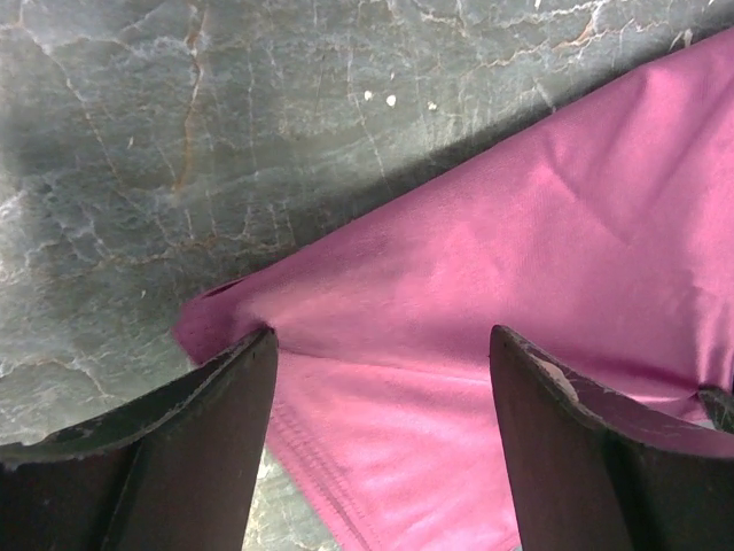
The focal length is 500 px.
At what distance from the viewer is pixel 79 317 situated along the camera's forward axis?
0.417 ft

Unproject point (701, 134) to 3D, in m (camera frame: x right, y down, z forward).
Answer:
(0.136, -0.057, 0.194)

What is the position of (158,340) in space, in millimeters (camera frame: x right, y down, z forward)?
(-57, 18, 139)

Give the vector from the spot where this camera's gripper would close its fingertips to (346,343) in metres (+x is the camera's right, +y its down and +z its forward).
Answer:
(-0.011, 0.004, 0.017)

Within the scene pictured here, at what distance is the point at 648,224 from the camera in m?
0.206

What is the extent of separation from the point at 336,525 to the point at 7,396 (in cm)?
13.0

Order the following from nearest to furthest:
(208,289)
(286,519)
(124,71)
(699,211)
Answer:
(124,71) < (208,289) < (286,519) < (699,211)

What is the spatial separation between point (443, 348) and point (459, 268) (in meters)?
0.031

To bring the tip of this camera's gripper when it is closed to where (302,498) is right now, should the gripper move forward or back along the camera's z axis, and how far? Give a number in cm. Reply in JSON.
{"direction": "forward", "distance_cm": 4.0}

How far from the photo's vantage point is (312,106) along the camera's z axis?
0.427ft

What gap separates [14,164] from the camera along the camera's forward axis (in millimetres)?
108

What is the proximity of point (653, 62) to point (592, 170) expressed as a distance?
42 millimetres

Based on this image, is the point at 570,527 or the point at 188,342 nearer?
the point at 570,527

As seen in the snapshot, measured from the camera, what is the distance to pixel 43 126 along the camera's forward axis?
10.8 cm

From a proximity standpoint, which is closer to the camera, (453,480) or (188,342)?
(188,342)

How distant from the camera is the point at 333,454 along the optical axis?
7.30 inches

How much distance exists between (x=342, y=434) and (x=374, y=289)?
6.0 centimetres

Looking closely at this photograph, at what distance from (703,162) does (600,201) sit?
54mm

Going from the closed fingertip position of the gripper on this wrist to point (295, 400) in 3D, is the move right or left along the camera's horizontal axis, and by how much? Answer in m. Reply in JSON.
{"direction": "left", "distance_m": 0.028}

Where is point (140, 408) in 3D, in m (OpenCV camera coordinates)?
(-0.040, 0.023, 0.089)

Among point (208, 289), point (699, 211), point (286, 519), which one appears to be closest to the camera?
point (208, 289)

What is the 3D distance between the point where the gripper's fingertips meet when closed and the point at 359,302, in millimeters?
16

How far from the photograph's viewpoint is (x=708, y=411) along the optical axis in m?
0.280

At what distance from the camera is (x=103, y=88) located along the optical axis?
110mm

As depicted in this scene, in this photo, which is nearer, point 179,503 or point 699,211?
point 179,503

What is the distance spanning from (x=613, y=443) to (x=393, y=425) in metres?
0.131

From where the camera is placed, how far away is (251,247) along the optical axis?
0.457 ft
